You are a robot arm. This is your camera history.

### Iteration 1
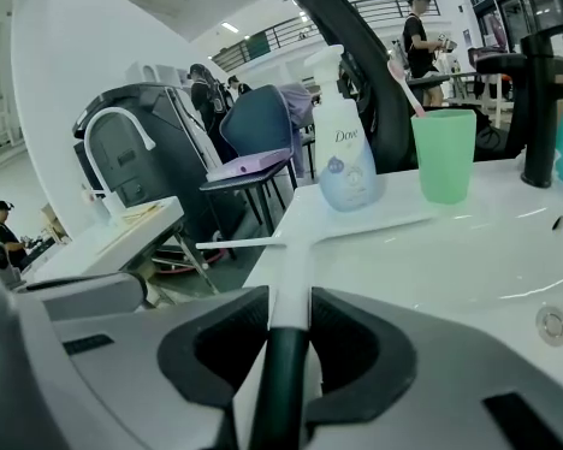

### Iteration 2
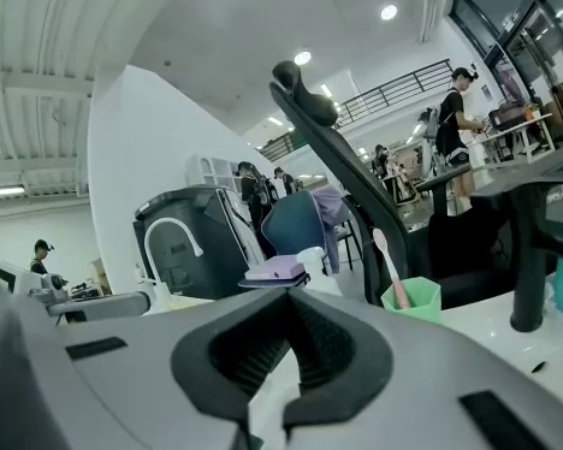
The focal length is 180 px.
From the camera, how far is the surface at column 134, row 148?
172.2 centimetres
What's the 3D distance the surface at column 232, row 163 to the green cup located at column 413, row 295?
322.6 centimetres
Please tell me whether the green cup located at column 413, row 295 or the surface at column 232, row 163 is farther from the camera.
the surface at column 232, row 163
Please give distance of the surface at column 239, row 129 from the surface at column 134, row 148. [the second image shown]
533.7 centimetres
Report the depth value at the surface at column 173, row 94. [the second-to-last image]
80.3 centimetres
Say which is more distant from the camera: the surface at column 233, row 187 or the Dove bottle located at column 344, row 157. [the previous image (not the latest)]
the surface at column 233, row 187
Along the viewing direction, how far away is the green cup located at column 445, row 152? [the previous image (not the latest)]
12.5 centimetres
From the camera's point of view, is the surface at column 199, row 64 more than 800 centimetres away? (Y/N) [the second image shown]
N
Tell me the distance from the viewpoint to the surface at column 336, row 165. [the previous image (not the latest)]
17.1 centimetres
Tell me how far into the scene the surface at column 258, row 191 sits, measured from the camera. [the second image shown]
217.4 centimetres
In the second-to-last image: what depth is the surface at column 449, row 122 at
10.7 centimetres
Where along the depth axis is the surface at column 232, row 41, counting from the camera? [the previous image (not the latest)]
392.8 centimetres
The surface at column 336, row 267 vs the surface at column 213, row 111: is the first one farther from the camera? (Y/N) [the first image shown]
N
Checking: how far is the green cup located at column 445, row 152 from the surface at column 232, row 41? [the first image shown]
696.1 centimetres
